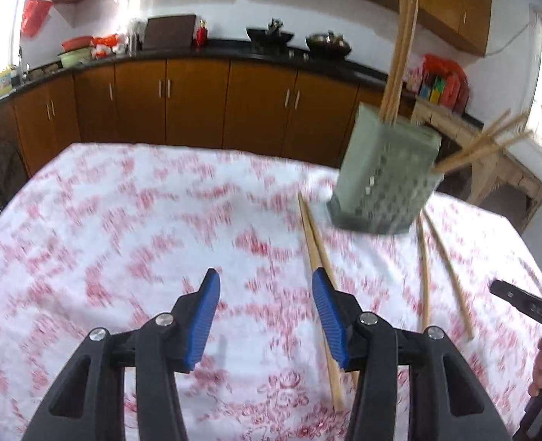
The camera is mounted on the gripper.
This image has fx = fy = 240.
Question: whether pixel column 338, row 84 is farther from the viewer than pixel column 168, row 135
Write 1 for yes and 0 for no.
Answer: 0

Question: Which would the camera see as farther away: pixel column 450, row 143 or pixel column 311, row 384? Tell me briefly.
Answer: Pixel column 450, row 143 is further away.

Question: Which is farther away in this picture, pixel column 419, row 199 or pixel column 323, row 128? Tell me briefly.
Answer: I'd go with pixel column 323, row 128.

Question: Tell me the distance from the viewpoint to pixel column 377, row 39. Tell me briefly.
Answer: Pixel column 377, row 39 sits about 1331 mm away.

